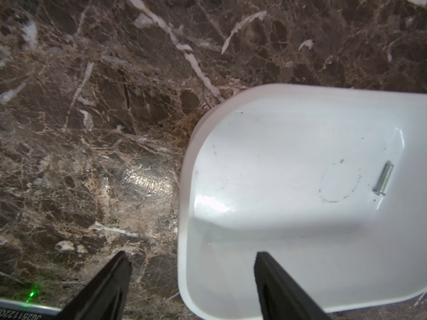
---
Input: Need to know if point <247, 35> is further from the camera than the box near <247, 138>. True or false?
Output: False.
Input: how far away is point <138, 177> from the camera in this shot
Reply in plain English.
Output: Point <138, 177> lies at roughly 6.0 inches from the camera.
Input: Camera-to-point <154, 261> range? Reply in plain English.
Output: The depth of point <154, 261> is 7.3 inches.
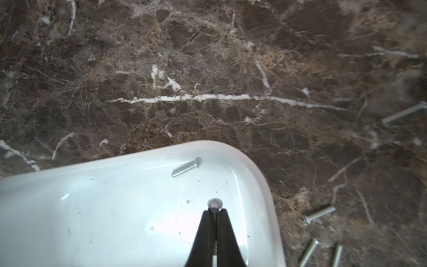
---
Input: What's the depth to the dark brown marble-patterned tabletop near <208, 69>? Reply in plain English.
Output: Along the camera's viewing axis, the dark brown marble-patterned tabletop near <208, 69> is 7.0 inches out.
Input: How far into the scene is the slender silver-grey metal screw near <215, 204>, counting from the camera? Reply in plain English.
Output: The slender silver-grey metal screw near <215, 204> sits 4.1 inches from the camera.
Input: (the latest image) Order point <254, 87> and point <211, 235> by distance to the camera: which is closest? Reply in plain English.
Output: Of point <254, 87> and point <211, 235>, the one in front from the camera's view is point <211, 235>.
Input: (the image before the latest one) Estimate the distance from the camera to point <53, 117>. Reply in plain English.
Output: The camera depth at point <53, 117> is 4.8 inches.
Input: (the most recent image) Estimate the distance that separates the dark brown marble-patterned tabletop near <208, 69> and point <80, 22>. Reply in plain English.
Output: A string stretched from the dark brown marble-patterned tabletop near <208, 69> to point <80, 22> would measure 7.0 inches.
